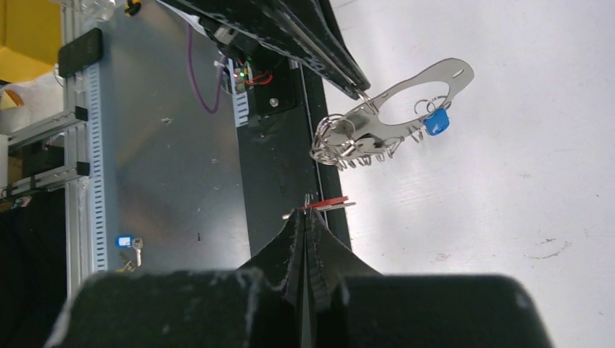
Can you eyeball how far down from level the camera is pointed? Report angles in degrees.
67°
